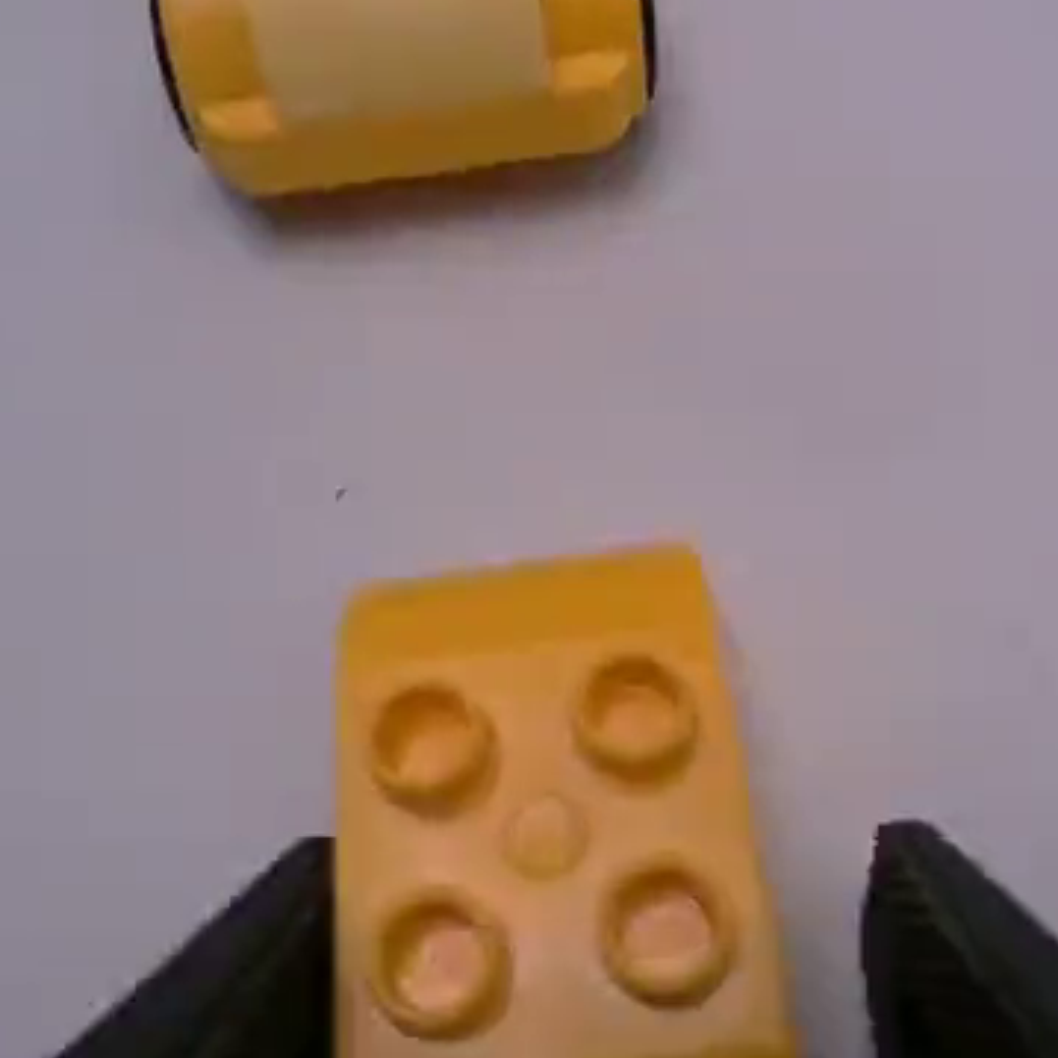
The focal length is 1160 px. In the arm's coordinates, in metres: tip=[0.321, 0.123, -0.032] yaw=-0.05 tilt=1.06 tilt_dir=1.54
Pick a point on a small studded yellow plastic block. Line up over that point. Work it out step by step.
Small studded yellow plastic block: pixel (546, 841)
Going straight down, the gripper lands at: (619, 897)
Gap right in the image ≈ -0.004 m
Gap up in the image ≈ 0.001 m
Image right, in the arm's axes = (cos(yaw), sin(yaw)) = (cos(-0.05), sin(-0.05)) = (0.999, -0.050)
Image up, in the arm's axes = (-sin(yaw), cos(yaw)) = (0.050, 0.999)
Move = gap right × image right + gap up × image up = -0.004 × (0.999, -0.050) + 0.001 × (0.050, 0.999) = (-0.004, 0.001) m
Target = tip + move = (0.321, 0.123) + (-0.004, 0.001) = (0.317, 0.124) m
Distance to move = √((-0.004)² + 0.001²) = 0.004 m
Lined up already (within 0.02 m)? 0.004 < 0.02, so yes
